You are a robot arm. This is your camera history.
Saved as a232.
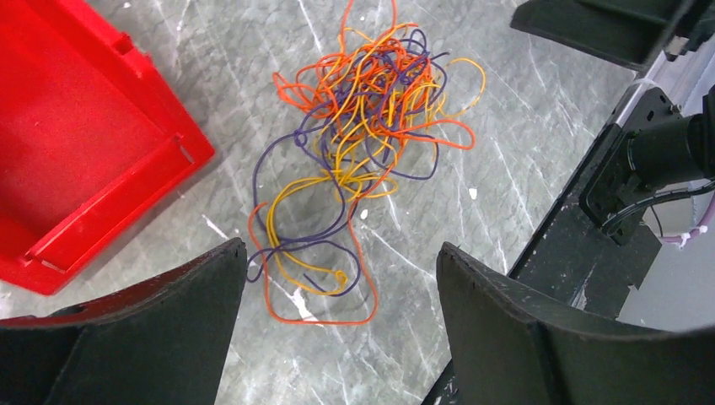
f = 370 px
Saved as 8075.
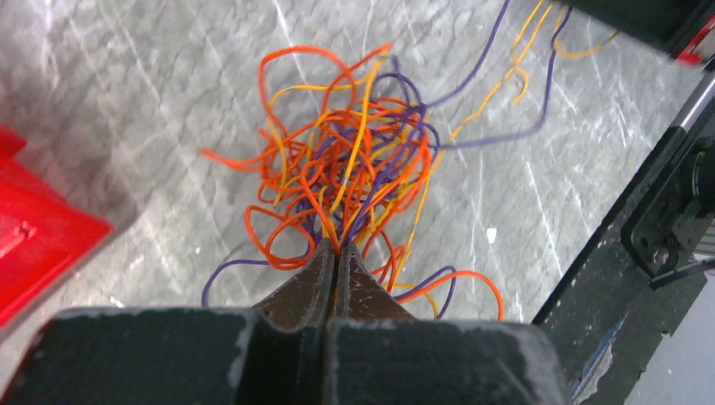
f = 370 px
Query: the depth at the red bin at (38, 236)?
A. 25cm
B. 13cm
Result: B.
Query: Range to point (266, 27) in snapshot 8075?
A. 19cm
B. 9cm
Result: A.
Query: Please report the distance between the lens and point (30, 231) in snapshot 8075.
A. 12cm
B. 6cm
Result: A.
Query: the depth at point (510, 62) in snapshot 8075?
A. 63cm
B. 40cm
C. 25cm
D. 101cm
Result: C.
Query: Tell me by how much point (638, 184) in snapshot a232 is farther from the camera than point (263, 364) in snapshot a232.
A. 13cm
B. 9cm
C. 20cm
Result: A.
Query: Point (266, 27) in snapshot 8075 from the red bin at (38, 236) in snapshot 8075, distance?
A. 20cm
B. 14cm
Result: B.
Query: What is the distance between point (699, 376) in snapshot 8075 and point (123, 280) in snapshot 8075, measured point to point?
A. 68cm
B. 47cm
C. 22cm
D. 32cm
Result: B.
